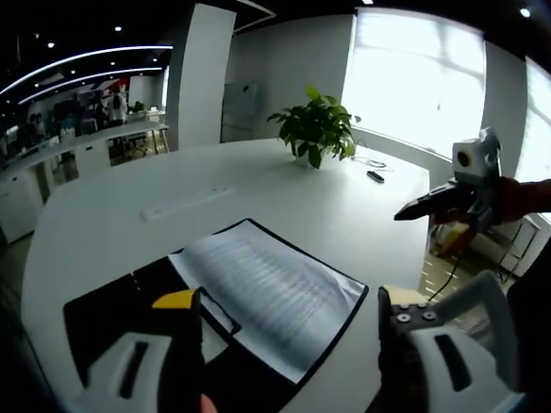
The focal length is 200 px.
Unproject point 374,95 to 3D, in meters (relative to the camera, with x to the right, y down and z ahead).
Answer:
(1.187, -1.356, 1.939)

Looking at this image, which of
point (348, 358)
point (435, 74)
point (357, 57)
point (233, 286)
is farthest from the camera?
point (357, 57)

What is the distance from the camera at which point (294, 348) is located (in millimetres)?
210

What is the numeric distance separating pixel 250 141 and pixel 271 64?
2.300 metres

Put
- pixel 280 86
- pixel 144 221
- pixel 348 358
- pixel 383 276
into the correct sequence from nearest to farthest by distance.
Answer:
pixel 348 358, pixel 383 276, pixel 144 221, pixel 280 86

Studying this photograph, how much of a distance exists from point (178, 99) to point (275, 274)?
109.58 inches

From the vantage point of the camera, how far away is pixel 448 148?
1544 millimetres

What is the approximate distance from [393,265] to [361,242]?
98 mm

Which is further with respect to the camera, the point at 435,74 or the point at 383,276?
the point at 435,74

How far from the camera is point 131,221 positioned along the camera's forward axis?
41.4 cm

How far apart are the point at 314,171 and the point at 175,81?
262.4 centimetres

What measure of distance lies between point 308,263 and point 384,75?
250.3 centimetres

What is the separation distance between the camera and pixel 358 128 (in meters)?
2.173

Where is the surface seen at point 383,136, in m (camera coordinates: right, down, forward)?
(1.261, -0.825, 1.986)

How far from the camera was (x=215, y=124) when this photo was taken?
2.858m

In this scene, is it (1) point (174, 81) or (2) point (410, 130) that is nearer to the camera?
(2) point (410, 130)

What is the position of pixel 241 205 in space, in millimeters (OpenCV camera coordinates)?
(-95, -4, 544)

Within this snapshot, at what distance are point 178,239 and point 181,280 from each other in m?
0.121

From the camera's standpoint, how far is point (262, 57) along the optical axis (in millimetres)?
2688

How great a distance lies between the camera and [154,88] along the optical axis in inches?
192.46

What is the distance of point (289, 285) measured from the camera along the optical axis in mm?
308

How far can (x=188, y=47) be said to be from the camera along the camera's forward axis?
1.836 meters

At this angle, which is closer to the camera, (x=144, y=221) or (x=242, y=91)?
(x=144, y=221)
